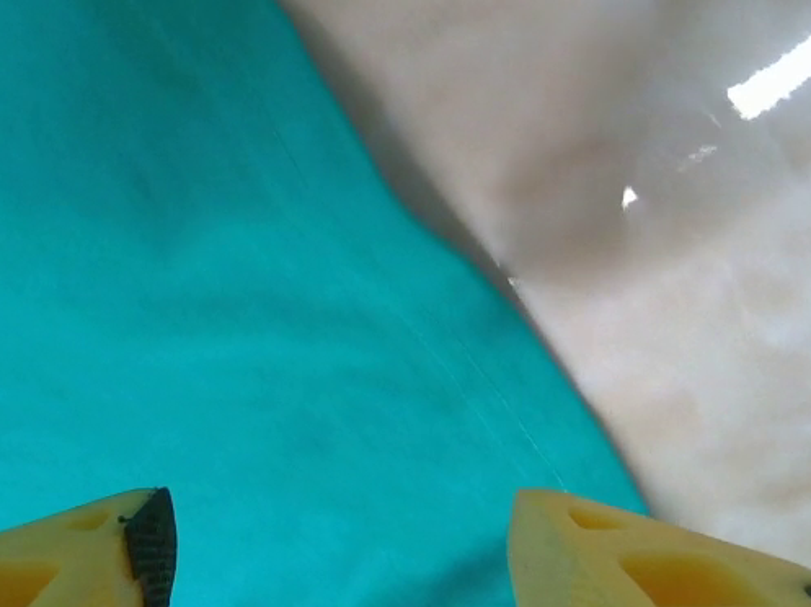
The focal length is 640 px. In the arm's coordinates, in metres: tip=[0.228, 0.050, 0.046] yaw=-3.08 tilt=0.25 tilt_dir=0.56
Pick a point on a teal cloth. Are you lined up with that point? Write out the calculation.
Teal cloth: pixel (108, 206)
Spot straight below the gripper: (382, 352)
Error right in the image ≈ -0.052 m
Error up in the image ≈ 0.027 m
Image right, in the arm's axes = (cos(yaw), sin(yaw)) = (cos(-3.08), sin(-3.08)) = (-0.998, -0.062)
Image up, in the arm's axes = (-sin(yaw), cos(yaw)) = (0.062, -0.998)
Move = error right × image right + error up × image up = -0.052 × (-0.998, -0.062) + 0.027 × (0.062, -0.998) = (0.054, -0.024) m
Goal = tip + move = (0.228, 0.050) + (0.054, -0.024) = (0.282, 0.026) m
Length of the move = √(0.054² + (-0.024)²) = 0.059 m
Lined up (within 0.02 m)? 0.059 ≥ 0.02, so no
